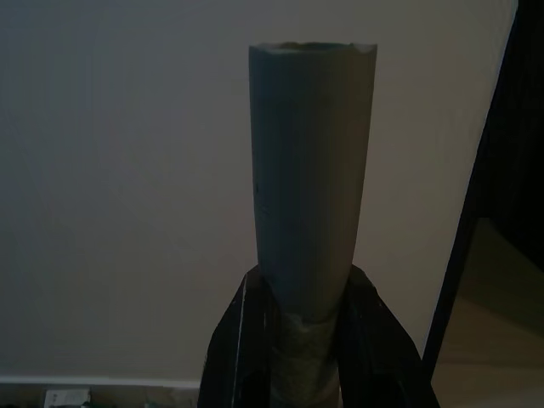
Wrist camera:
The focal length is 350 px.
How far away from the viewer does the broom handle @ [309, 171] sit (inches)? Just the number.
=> 2.6
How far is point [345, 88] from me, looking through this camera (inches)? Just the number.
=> 2.4
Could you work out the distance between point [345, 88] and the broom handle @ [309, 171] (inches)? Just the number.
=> 0.6
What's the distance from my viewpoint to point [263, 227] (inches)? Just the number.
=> 3.0
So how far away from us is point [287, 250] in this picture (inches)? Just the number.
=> 2.9
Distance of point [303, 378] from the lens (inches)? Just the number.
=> 3.5
